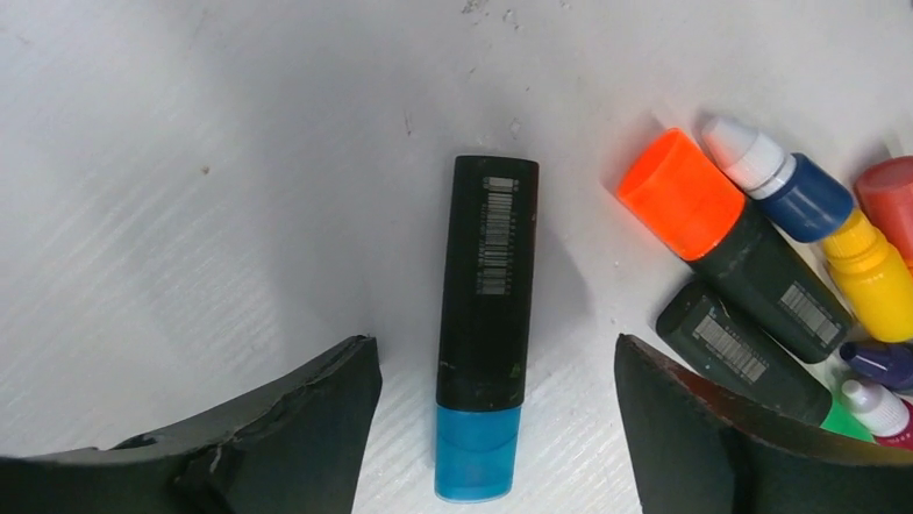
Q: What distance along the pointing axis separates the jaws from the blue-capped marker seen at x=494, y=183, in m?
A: 0.029
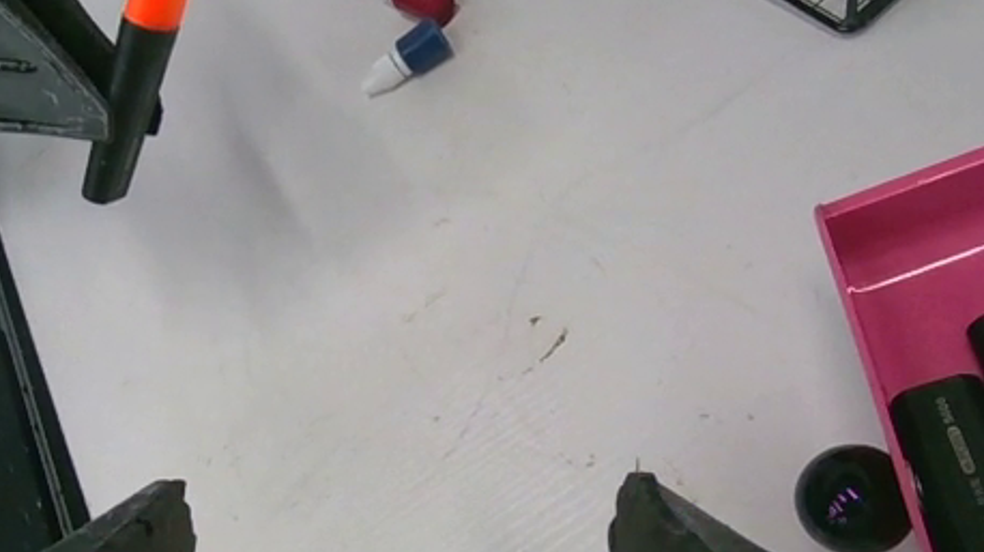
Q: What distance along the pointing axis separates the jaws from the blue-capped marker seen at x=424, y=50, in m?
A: 0.364
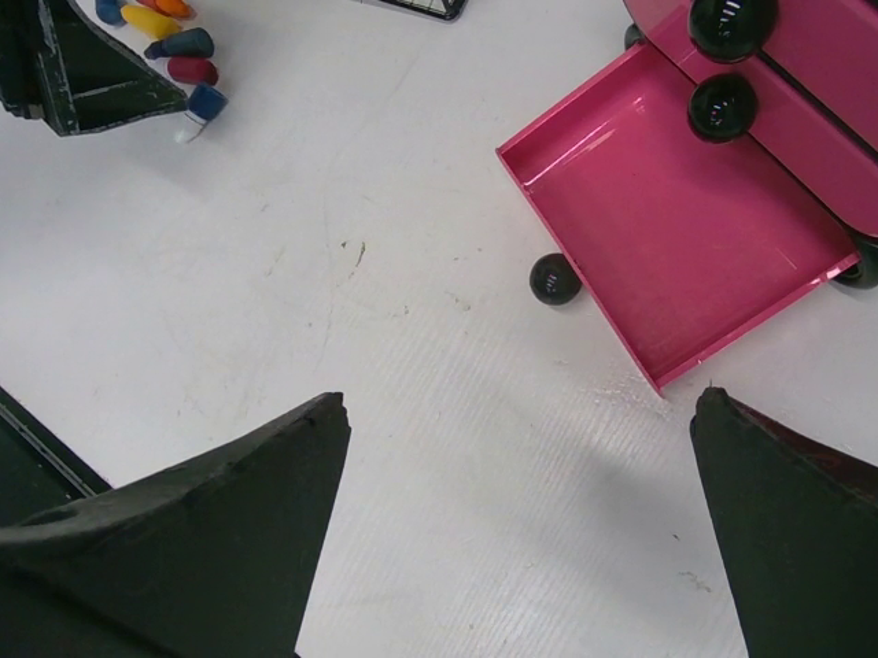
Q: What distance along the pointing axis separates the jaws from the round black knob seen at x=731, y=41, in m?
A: 0.131
